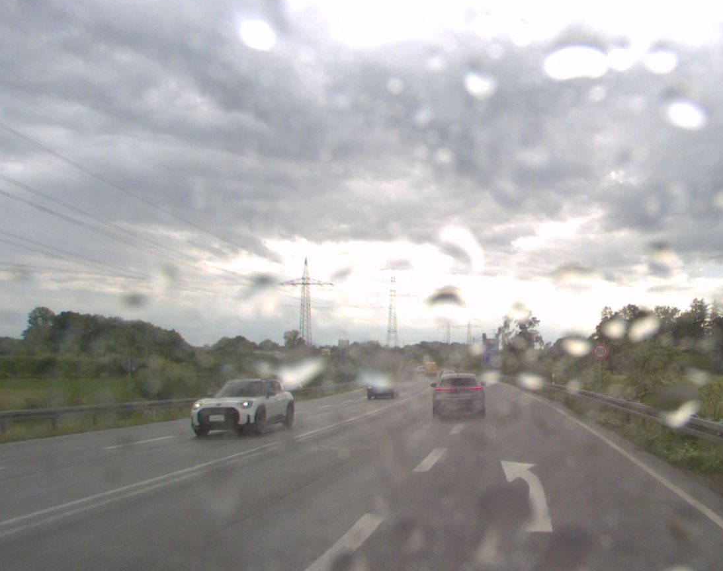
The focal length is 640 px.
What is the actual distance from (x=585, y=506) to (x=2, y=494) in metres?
7.68

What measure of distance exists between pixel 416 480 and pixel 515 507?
2.44 meters

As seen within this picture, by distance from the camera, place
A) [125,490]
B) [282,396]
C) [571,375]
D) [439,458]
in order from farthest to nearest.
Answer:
[571,375]
[282,396]
[439,458]
[125,490]

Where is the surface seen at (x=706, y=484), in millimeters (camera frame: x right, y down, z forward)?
(4443, 2508, 7355)

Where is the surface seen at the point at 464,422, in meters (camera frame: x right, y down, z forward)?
(3.26, 4.19, 19.47)

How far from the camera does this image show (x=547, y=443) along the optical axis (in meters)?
12.4

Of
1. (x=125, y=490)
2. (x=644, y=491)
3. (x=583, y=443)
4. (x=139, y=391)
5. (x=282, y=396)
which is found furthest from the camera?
(x=139, y=391)

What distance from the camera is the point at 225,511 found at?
744 cm

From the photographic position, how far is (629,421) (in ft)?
53.9

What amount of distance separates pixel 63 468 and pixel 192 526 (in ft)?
21.5

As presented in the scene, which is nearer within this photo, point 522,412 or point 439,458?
point 439,458

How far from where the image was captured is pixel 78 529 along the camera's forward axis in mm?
6942

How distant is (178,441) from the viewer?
16574 millimetres

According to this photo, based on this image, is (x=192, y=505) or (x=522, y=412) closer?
(x=192, y=505)

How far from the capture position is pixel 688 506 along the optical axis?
6.08 metres

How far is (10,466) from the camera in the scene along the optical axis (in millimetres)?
12948

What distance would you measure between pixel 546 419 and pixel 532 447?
21.6 feet

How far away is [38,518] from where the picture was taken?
302 inches

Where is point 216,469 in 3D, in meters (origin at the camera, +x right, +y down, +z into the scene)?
(-2.27, 3.02, 11.04)

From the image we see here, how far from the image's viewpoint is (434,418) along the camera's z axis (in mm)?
19853

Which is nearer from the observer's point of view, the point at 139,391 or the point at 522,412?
the point at 522,412

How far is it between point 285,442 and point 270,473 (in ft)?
16.1

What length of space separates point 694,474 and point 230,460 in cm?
811
